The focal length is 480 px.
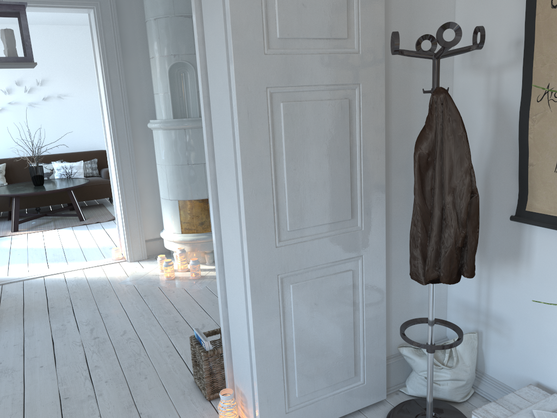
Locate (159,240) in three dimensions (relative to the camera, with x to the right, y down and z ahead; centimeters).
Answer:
(-120, 23, 484)

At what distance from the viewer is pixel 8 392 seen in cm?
260

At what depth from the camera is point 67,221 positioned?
664cm

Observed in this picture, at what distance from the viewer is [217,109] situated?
1.90 m

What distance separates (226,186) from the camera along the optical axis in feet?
6.39

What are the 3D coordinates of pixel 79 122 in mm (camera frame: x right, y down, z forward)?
(-3283, -1579, 7964)

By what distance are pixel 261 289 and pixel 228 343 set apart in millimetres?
524

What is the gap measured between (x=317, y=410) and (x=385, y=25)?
169 centimetres

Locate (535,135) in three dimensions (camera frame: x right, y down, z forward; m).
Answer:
(1.01, -0.33, 1.90)

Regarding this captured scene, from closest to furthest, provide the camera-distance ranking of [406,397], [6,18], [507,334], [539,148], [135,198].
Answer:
1. [539,148]
2. [507,334]
3. [406,397]
4. [6,18]
5. [135,198]

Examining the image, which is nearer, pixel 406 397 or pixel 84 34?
pixel 406 397

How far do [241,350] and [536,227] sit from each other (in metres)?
1.35

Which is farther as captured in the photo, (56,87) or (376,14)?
(56,87)

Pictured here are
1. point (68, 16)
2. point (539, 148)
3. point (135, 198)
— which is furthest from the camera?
point (68, 16)

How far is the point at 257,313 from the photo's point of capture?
190 centimetres

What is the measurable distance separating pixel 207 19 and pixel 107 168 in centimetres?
633

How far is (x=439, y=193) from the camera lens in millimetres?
1766

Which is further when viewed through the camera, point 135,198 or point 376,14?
point 135,198

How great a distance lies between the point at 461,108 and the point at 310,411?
154cm

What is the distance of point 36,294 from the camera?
4.00 m

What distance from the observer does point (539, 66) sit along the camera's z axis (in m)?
1.84

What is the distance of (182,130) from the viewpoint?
418 cm

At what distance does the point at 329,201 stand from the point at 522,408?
1121 mm
